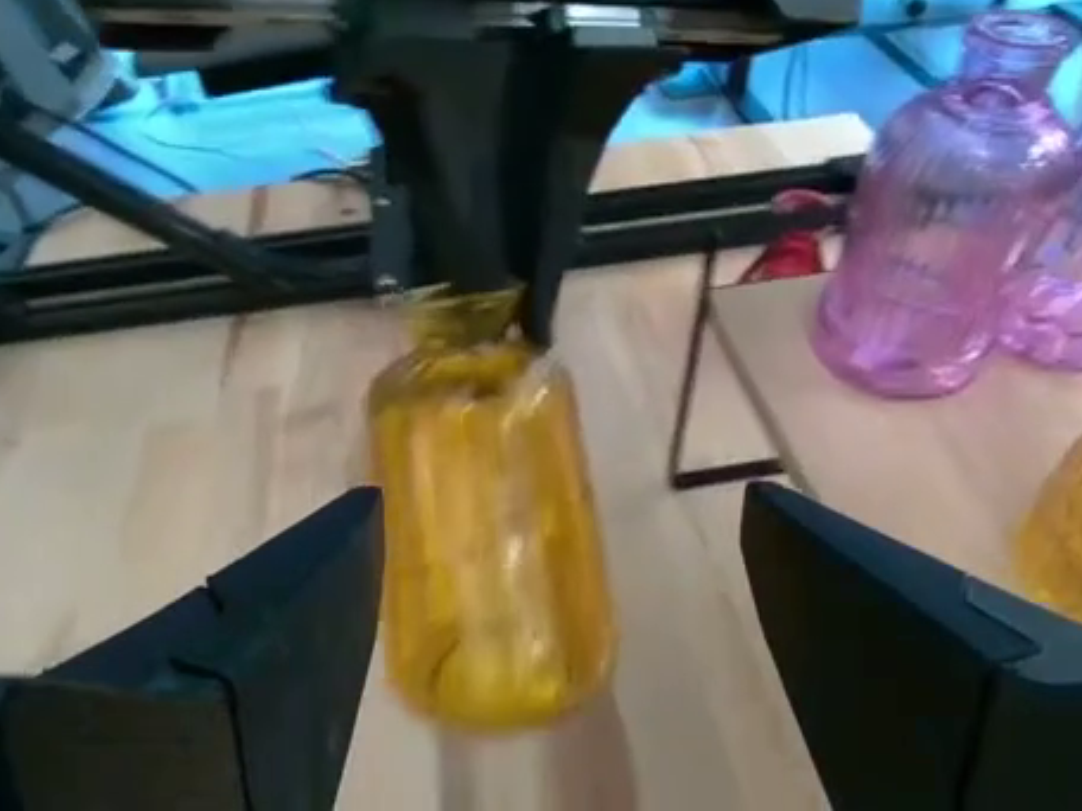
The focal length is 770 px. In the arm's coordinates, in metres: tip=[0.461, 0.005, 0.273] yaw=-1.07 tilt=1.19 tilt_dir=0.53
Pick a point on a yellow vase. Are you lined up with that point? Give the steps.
Yellow vase: at (497, 596)
Where the gripper would land if lowered straight down: below the picture
Offset right in the picture ≈ -0.016 m
Offset up in the picture ≈ 0.041 m
Picture right, in the arm's axes = (cos(yaw), sin(yaw)) = (cos(-1.07), sin(-1.07)) = (0.480, -0.877)
Picture up, in the arm's axes = (-sin(yaw), cos(yaw)) = (0.877, 0.480)
Move = offset right × picture right + offset up × picture up = -0.016 × (0.480, -0.877) + 0.041 × (0.877, 0.480) = (0.028, 0.034) m
Goal = tip + move = (0.461, 0.005) + (0.028, 0.034) = (0.489, 0.039) m
Length of the move = √(0.028² + 0.034²) = 0.044 m
Lined up (within 0.02 m)? 0.044 ≥ 0.02, so no
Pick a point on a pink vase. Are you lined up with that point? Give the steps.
Pink vase: at (966, 167)
Where the gripper would land if lowered straight down: below the picture
Offset right in the picture ≈ 0.134 m
Offset up in the picture ≈ 0.155 m
Picture right, in the arm's axes = (cos(yaw), sin(yaw)) = (cos(-1.07), sin(-1.07)) = (0.480, -0.877)
Picture up, in the arm's axes = (-sin(yaw), cos(yaw)) = (0.877, 0.480)
Move = offset right × picture right + offset up × picture up = 0.134 × (0.480, -0.877) + 0.155 × (0.877, 0.480) = (0.200, -0.043) m
Goal = tip + move = (0.461, 0.005) + (0.200, -0.043) = (0.661, -0.038) m
Length of the move = √(0.200² + (-0.043)²) = 0.205 m
Lined up (within 0.02 m)? 0.205 ≥ 0.02, so no
